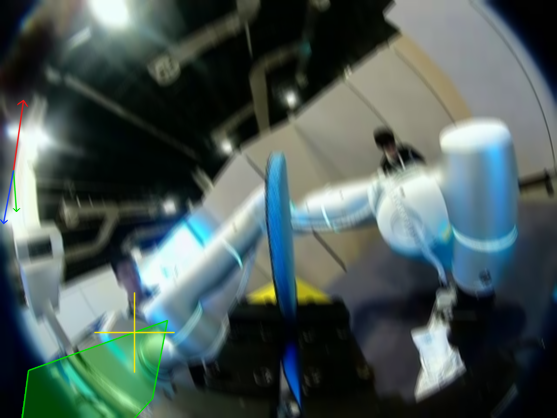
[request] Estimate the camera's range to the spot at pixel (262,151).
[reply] 1.68 m
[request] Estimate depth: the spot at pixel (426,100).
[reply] 1.35 m
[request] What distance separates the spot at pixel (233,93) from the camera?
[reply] 3.94 m
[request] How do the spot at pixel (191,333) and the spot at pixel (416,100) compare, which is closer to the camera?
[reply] the spot at pixel (191,333)
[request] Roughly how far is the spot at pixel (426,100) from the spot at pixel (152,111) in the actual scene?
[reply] 4.92 m
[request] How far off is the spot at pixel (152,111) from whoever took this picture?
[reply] 2.74 m
